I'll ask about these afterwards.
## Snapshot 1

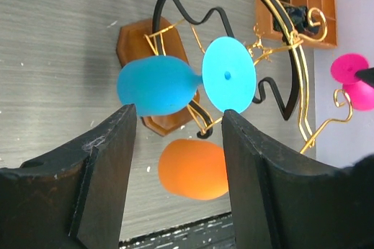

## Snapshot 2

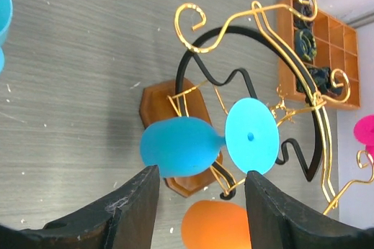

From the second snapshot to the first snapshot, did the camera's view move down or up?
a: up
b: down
b
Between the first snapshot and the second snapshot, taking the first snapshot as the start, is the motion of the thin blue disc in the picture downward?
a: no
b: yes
b
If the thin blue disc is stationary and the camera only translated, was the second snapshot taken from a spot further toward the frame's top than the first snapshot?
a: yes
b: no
a
